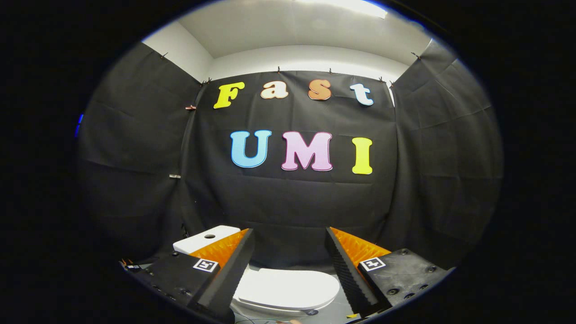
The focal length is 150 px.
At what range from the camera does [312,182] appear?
958 mm

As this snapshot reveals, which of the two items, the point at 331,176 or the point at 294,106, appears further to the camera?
the point at 294,106

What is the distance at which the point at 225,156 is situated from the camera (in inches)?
42.11

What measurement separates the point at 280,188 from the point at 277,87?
1.00m

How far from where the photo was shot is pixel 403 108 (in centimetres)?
85.9

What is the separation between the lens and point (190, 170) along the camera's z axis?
3.477ft

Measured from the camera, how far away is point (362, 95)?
1.07m

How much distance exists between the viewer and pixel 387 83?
1.08 m

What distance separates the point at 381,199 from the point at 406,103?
92.0 centimetres

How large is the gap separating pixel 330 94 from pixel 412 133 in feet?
2.51

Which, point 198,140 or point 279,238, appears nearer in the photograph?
point 279,238

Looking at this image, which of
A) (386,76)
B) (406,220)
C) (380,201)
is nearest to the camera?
(406,220)

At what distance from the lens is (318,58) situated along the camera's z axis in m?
1.25

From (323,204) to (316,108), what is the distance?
2.726ft

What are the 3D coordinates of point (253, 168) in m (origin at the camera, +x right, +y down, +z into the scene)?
(-0.247, 0.048, 1.023)

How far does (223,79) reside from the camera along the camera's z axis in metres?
1.29

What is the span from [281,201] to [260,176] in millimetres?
245

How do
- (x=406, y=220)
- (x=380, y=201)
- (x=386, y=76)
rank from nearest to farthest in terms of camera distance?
1. (x=406, y=220)
2. (x=380, y=201)
3. (x=386, y=76)

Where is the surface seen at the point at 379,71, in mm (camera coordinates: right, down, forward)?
(1026, -1200, 1124)

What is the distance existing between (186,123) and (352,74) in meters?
1.76

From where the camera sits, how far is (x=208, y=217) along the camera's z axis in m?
1.01

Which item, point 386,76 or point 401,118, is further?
point 386,76

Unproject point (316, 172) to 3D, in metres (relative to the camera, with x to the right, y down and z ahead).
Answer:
(0.191, 0.080, 0.970)
